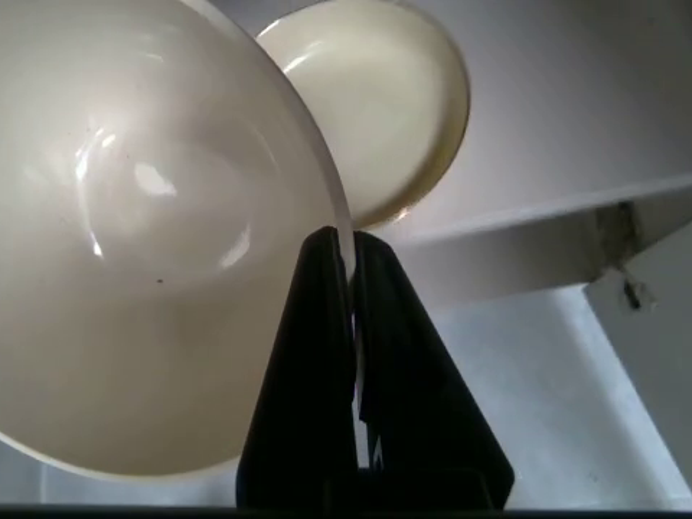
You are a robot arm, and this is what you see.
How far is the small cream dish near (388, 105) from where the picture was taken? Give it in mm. Approximately 283 mm
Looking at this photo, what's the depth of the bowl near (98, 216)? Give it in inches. Approximately 7.1 in
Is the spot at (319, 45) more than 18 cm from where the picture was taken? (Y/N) Y
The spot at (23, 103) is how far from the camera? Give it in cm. Approximately 15.3 cm
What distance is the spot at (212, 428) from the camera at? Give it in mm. Approximately 156 mm
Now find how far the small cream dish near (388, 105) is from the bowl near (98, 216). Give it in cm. Approximately 17.7 cm
